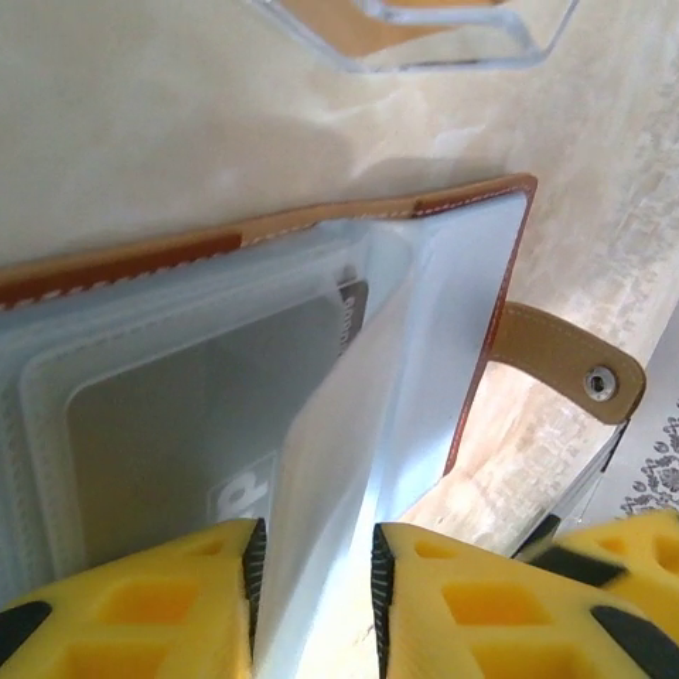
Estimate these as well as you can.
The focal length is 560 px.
- Suppose the metal snap moved straight down the image without any sideways drift. Would it end up in the left half of the frame?
- No.
- Mirror the photo across its vertical centre line. From the flat grey card at [156, 425], which way is the metal snap now, right or left?
- Left.
- Suppose the flat grey card at [156, 425] moved straight down the image without any sideways drift. Would it end up in the left half of the frame?
- Yes.
- Would a camera move just long enough to touch the metal snap be too short to touch the flat grey card at [156, 425]?
- No.
